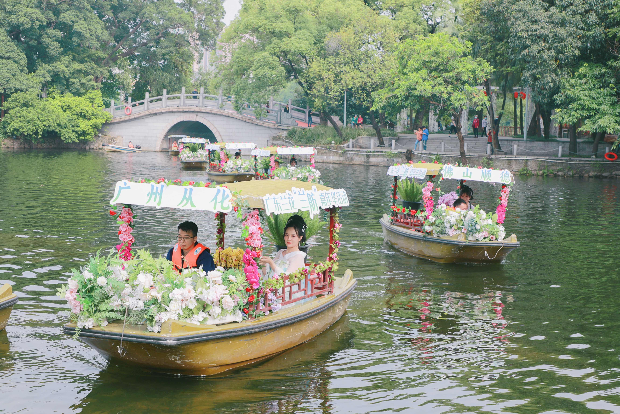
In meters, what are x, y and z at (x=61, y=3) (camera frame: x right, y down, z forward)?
(-19.02, -15.56, 48.97)

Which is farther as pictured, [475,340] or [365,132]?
[365,132]

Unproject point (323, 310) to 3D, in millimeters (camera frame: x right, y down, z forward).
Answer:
(186, 1393, 8602)

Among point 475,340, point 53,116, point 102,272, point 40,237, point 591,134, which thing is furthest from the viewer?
point 53,116

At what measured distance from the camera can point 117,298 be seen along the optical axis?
22.4ft

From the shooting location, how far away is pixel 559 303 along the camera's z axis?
10.7 metres

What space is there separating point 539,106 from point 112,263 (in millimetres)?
37423

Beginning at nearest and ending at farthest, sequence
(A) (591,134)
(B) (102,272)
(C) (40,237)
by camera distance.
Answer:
(B) (102,272) < (C) (40,237) < (A) (591,134)

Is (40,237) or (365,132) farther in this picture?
(365,132)

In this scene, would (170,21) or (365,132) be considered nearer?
(365,132)

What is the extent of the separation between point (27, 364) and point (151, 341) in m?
2.08

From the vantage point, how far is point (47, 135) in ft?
166

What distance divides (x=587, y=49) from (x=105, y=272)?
29.7 m

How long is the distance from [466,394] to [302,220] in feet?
9.99

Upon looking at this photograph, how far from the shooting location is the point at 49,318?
9.34m

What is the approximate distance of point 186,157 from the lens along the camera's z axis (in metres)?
35.7

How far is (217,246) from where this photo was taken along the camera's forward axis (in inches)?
361

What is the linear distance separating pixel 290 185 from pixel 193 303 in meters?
2.26

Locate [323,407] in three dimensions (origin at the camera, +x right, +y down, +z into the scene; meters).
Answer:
(0.14, 2.10, 6.71)

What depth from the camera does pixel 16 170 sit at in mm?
30156

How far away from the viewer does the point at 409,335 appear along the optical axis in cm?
908

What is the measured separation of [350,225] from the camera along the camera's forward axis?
59.3 ft

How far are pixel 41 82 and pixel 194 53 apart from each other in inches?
700
